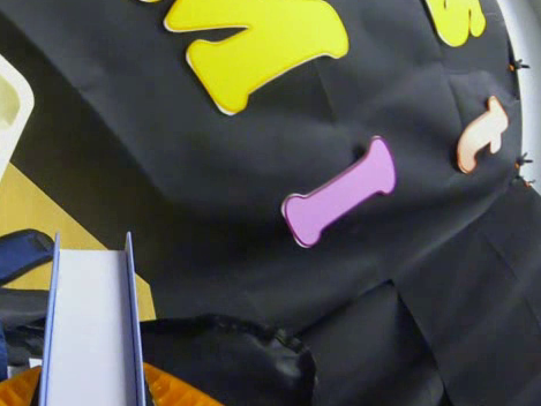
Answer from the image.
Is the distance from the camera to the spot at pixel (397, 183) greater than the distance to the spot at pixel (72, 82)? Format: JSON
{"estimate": true}

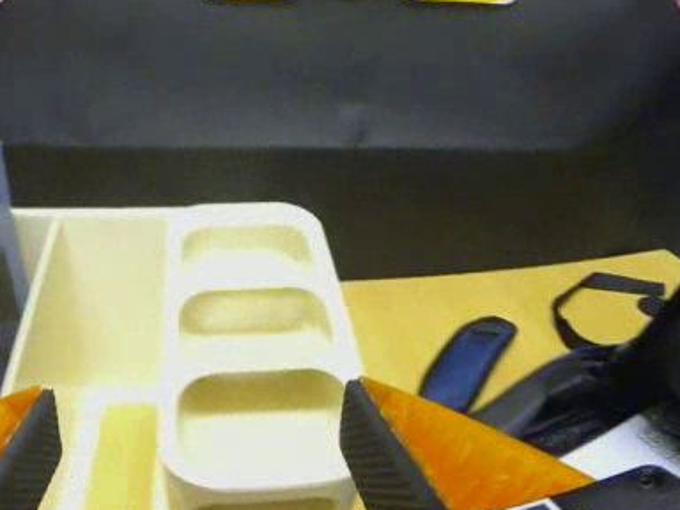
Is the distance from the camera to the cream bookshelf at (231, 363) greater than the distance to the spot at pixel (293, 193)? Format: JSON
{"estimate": false}

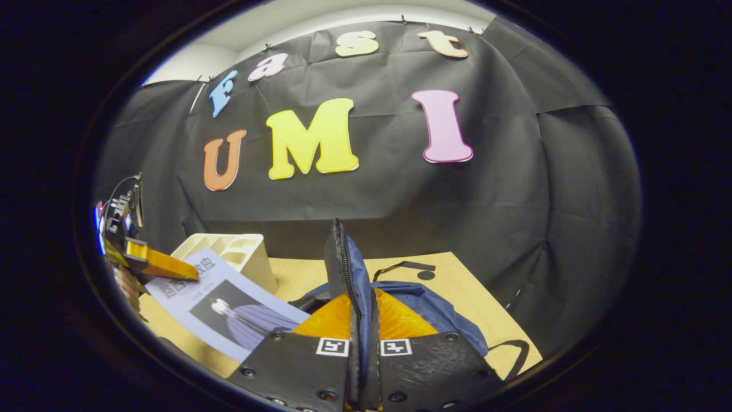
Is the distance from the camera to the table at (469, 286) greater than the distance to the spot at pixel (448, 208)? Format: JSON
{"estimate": false}

